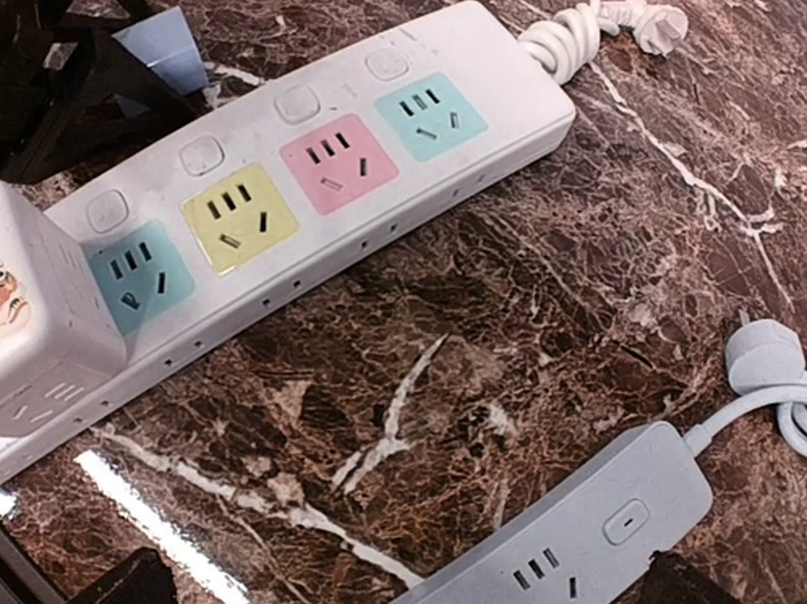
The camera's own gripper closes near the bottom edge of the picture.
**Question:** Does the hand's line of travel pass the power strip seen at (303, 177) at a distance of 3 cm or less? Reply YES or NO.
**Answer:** NO.

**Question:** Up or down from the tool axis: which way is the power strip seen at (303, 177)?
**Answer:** In gripper coordinates, the vertical direction toward the power strip seen at (303, 177) is up.

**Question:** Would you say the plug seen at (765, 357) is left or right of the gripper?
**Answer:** In the photo, the plug seen at (765, 357) is found to the right of the gripper.

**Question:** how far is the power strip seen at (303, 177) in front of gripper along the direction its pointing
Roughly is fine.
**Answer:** Depth-wise, along the approach, the power strip seen at (303, 177) lies in front of the fingers by 14 cm.

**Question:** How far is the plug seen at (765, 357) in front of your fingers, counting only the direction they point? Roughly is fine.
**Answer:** Ignoring sideways offset, the plug seen at (765, 357) is ahead of the fingertips along the gripper's pointing direction by 11 cm.

